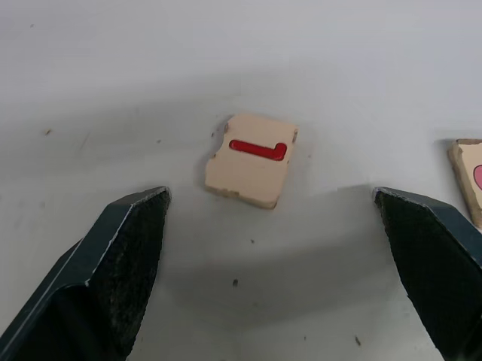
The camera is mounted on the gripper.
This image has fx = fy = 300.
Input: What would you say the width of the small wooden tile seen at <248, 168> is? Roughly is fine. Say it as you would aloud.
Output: one inch
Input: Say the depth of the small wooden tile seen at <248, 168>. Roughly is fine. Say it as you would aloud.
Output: four inches
